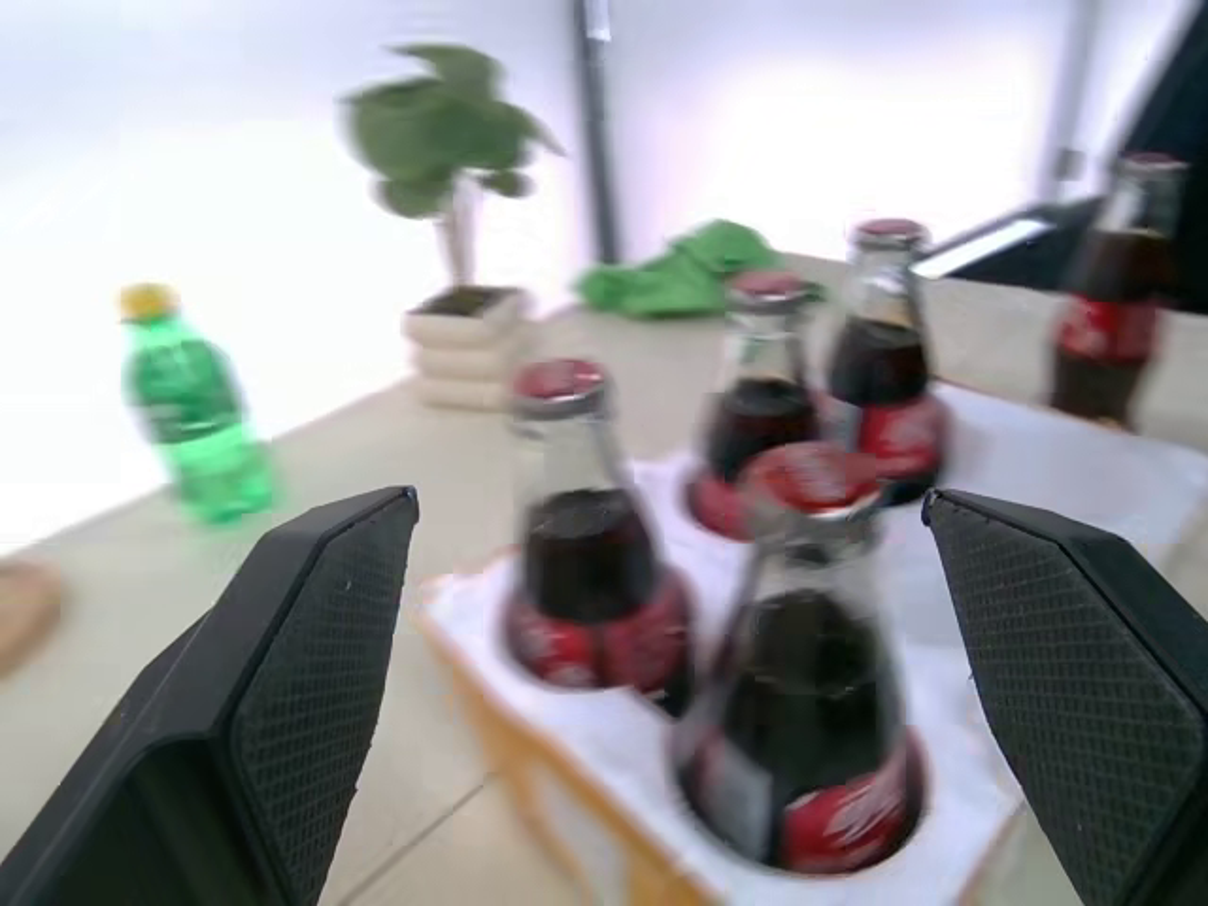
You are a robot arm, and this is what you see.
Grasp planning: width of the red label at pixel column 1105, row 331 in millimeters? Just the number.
33
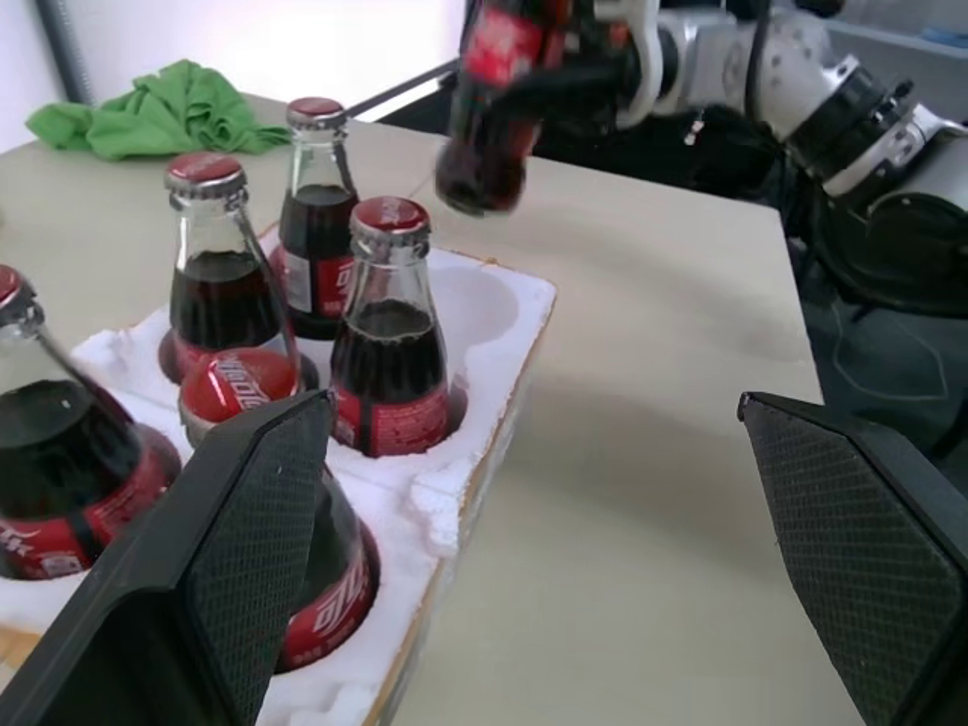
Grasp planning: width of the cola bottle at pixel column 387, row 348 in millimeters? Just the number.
39
